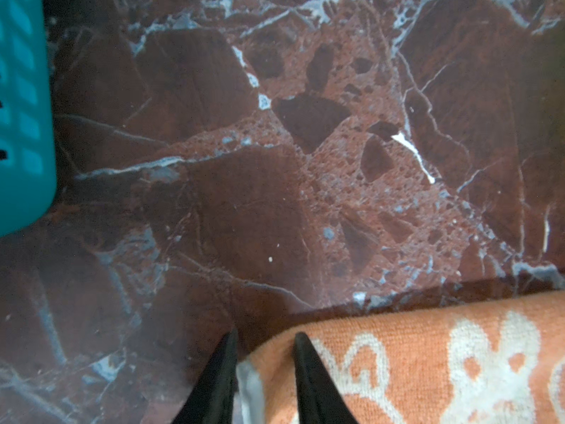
- Point (447, 312) is less than 21 centimeters from camera, true? Reply YES or NO.
= YES.
- Point (335, 341) is less than 20 centimeters from camera, true? Reply YES or NO.
= YES.
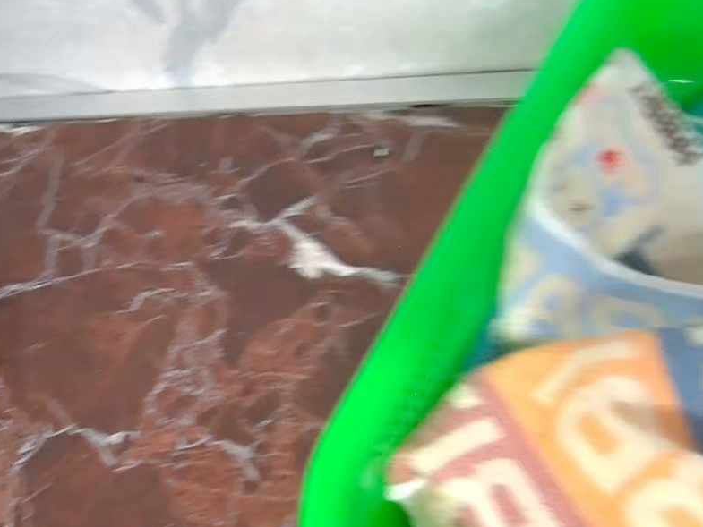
- Point (527, 436) is less than 50 centimeters from camera, true? Reply YES or NO.
= YES.
- Point (28, 133) is less than 97 centimeters from camera, true? Reply YES or NO.
= YES.
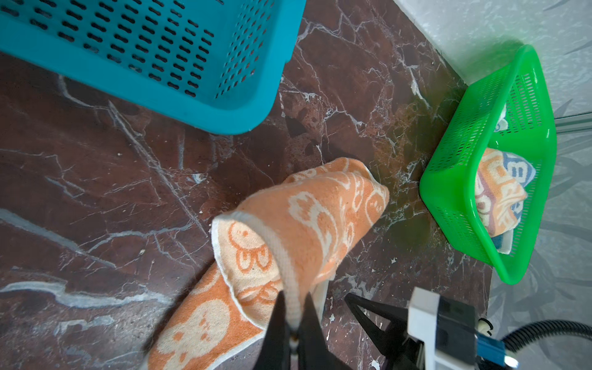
- Point (405, 43) is less than 30 centimeters from camera, true? Reply YES or NO.
= NO.
- Point (164, 281) is less than 11 centimeters from camera, true? Reply YES or NO.
= NO.
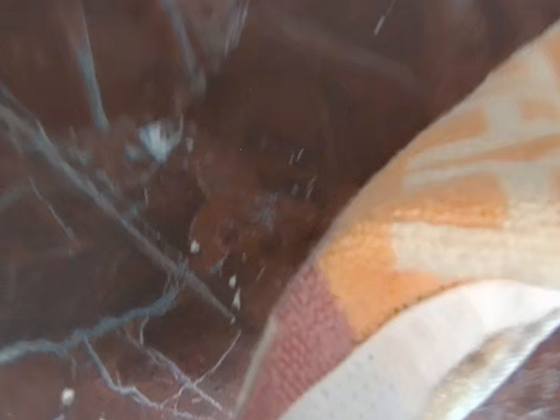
- Point (54, 104) is less than 20 centimeters from camera, true? Reply YES or NO.
= YES.
- Point (88, 0) is less than 7.4 centimeters from camera, true? Reply YES or NO.
= NO.
